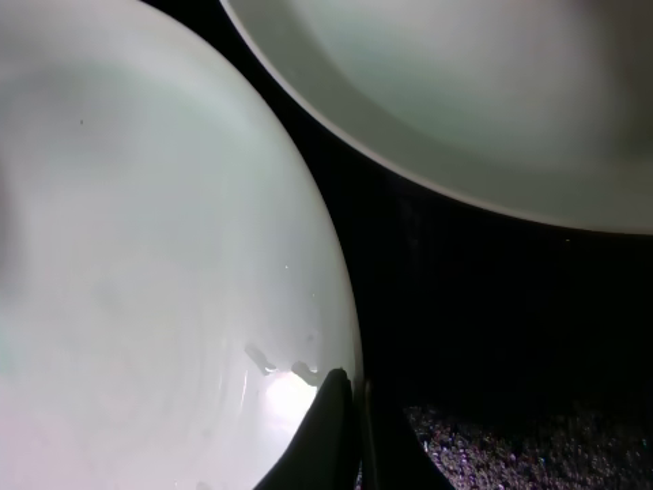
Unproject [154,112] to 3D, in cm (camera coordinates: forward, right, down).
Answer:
(11.4, -4.4, -3.4)

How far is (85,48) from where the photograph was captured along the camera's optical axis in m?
0.116

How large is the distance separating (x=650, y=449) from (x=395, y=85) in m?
0.096

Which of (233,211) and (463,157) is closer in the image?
(463,157)

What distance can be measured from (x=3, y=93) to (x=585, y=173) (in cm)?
15.3

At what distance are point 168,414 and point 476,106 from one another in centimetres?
11.0

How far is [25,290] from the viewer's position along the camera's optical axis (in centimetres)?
13.6

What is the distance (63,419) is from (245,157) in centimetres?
9.8

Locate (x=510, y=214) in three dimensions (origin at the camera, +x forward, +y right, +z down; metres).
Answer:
(0.078, 0.034, -0.006)

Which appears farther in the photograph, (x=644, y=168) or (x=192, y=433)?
(x=192, y=433)

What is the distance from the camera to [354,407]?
8.3cm

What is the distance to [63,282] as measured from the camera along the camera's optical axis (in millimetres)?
131

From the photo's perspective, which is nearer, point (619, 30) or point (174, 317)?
point (619, 30)

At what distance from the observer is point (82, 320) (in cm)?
13.0

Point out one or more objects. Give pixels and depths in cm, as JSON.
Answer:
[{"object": "plate", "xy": [121, 245], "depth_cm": 12.3}]

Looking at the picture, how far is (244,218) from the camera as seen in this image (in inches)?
4.29

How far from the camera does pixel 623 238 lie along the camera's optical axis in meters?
0.091

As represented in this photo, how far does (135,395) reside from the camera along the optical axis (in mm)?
125
